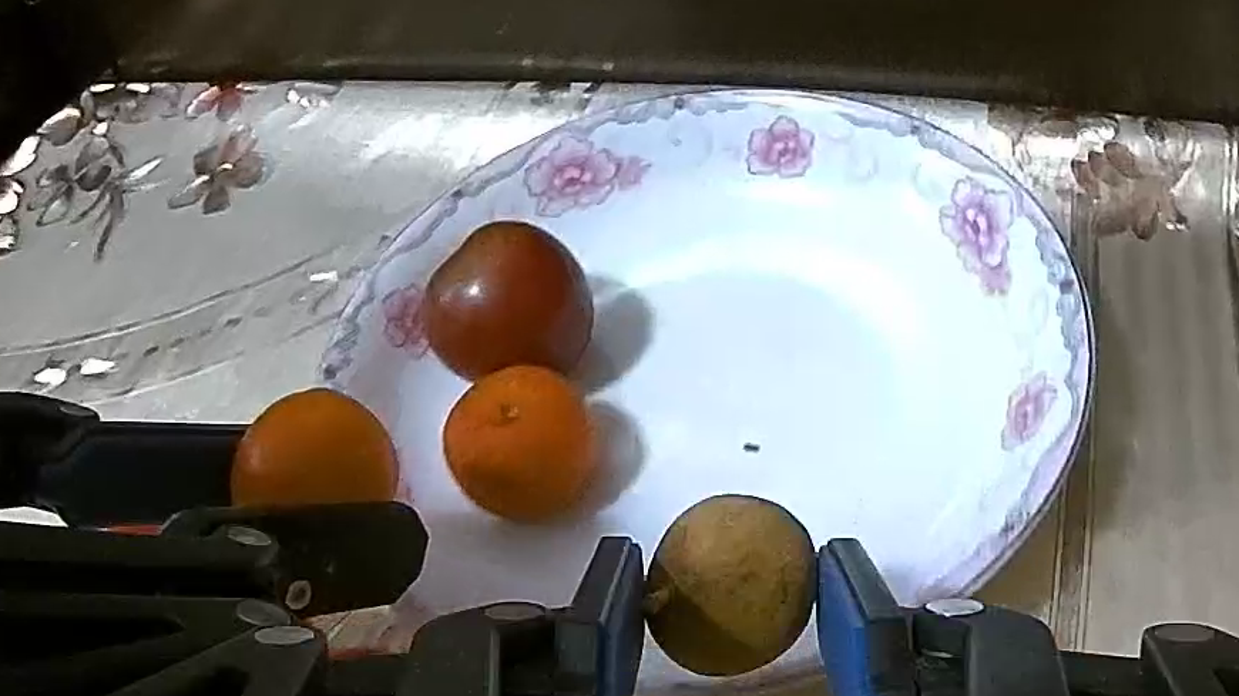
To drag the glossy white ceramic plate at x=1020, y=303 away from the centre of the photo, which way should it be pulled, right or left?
Right.
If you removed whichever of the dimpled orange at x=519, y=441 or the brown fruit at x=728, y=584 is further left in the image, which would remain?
The brown fruit.
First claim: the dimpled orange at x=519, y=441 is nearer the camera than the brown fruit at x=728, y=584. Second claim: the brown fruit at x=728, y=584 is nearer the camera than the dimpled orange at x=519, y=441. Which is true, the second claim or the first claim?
The second claim.
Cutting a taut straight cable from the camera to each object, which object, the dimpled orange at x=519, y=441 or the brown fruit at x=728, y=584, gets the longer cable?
The dimpled orange.
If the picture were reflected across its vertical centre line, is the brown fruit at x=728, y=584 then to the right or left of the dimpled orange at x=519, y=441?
Left.
